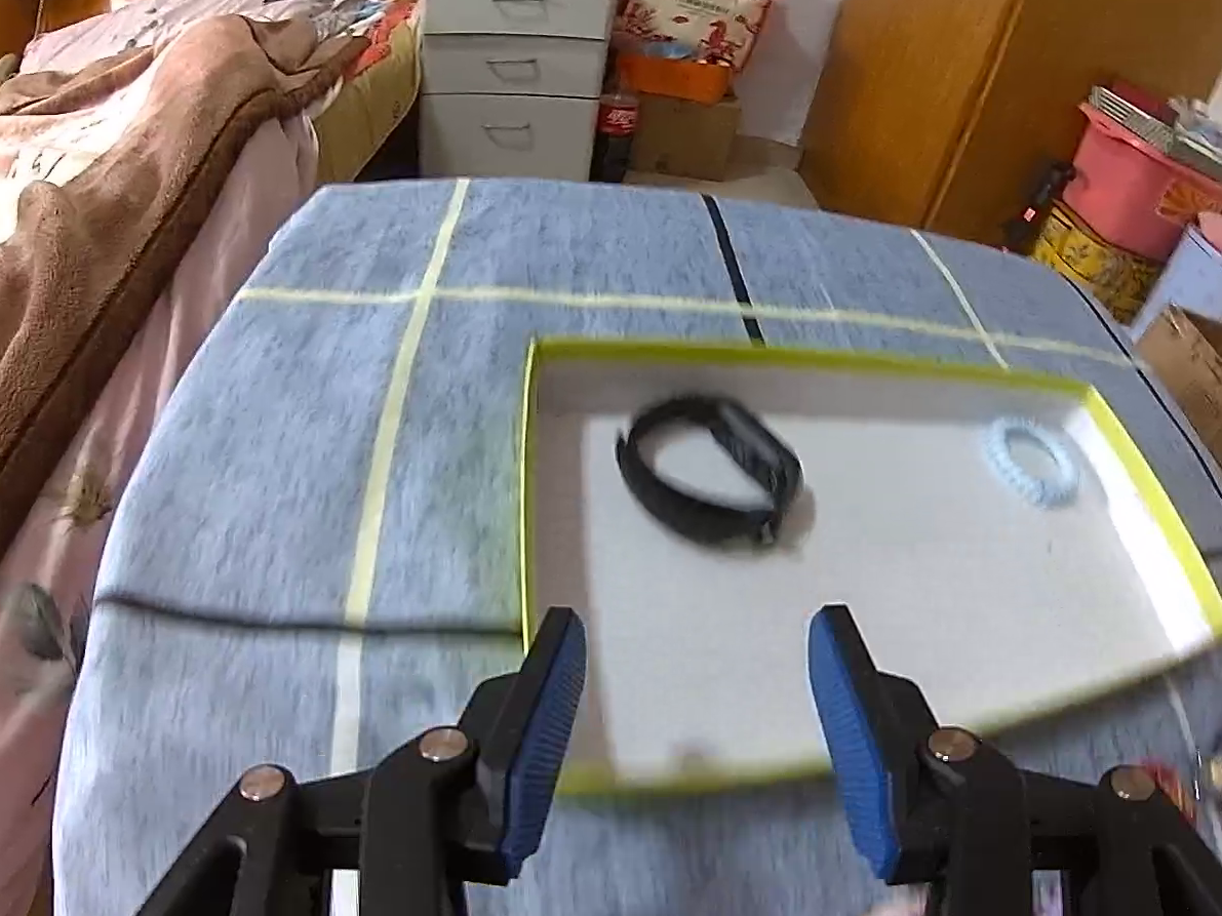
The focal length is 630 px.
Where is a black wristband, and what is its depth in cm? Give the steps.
Position in the image: (740, 433)
Endpoints: (642, 412), (778, 532)
Span in the image = sqrt((778 - 642)**2 + (532 - 412)**2) = 181 px
Actual span ~ 6.5 cm
Depth = focal length * actual span / span in the image = 630 * 6.5 / 181 = 22.6 cm
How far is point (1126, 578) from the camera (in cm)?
24.1
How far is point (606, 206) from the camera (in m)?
0.351
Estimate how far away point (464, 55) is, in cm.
100.9
